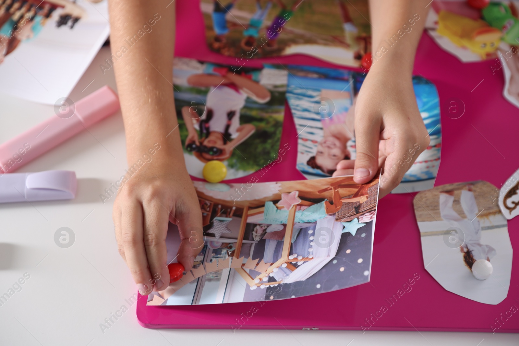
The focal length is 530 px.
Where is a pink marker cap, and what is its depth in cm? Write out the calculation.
Position in the image: (97, 106)
Opposite edges: (78, 116), (116, 94)
Span in the image = √((116 − 78)² + (116 − 94)²) = 44 px
Real span ≈ 3.4 cm
Depth = focal length × real span ÷ span in the image = 530 × 3.4 ÷ 44 = 41.0 cm
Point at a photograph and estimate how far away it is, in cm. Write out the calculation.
Position in the image: (276, 241)
Opposite edges: (149, 295), (375, 216)
Span in the image = √((375 − 149)² + (295 − 216)²) = 239 px
Real span ≈ 15.1 cm
Depth = focal length × real span ÷ span in the image = 530 × 15.1 ÷ 239 = 33.5 cm
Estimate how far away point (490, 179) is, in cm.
38.0
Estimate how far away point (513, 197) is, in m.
0.37
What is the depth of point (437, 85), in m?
0.43
